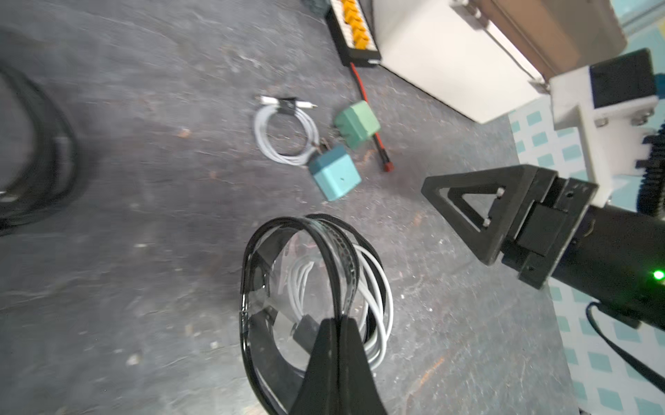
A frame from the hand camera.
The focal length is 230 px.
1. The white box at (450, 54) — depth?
Roughly 13.3 in from the viewpoint.
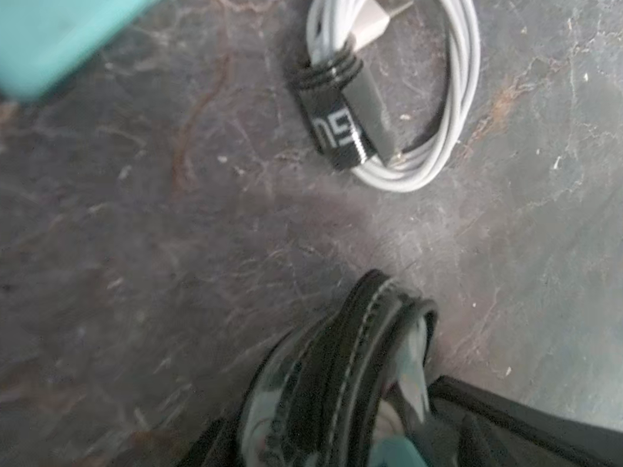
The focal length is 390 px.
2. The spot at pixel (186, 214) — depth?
Roughly 3.5 in from the viewpoint.
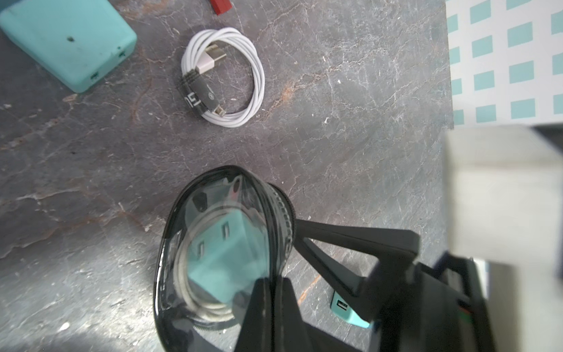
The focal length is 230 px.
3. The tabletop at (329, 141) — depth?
Roughly 9.7 in from the viewpoint.
